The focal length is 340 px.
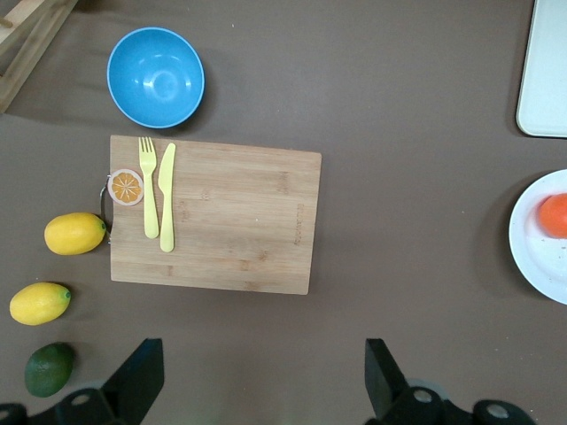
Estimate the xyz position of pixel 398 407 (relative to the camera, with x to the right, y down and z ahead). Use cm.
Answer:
(3.3, 5.6, 10.0)

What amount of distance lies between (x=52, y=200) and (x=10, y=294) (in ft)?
0.593

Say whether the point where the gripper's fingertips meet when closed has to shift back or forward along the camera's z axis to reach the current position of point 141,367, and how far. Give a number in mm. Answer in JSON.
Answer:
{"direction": "back", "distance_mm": 36}

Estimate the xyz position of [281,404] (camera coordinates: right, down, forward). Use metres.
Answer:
(-0.009, 0.344, 0.625)

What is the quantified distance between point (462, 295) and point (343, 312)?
0.705ft

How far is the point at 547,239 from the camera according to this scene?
1.936ft

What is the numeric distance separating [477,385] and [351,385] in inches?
9.35

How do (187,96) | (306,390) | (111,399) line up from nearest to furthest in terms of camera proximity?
1. (111,399)
2. (187,96)
3. (306,390)

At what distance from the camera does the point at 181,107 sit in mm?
516

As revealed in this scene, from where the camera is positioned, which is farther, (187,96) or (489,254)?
(489,254)

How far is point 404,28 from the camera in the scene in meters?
0.526

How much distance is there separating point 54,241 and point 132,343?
0.720ft

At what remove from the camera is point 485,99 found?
54.9 centimetres

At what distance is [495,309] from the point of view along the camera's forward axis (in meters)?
0.611

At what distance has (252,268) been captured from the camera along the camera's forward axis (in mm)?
570

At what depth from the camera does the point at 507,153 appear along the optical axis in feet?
1.856

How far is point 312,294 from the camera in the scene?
592mm

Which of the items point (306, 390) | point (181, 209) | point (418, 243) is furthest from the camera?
point (306, 390)

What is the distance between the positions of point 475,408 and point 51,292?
612 millimetres

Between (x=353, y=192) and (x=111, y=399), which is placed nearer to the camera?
(x=111, y=399)

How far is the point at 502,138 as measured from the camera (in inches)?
22.09

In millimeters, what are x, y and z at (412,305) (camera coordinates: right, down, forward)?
(222, 158, 603)

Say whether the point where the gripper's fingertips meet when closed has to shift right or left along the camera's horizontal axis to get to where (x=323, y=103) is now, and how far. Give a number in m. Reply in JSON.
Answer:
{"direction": "right", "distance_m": 0.069}

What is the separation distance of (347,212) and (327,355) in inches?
10.22

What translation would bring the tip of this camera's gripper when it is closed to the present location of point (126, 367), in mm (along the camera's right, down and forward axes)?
(-47, -8, -42)

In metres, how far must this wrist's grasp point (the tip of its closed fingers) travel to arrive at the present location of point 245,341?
0.469

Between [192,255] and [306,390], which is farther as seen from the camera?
[306,390]
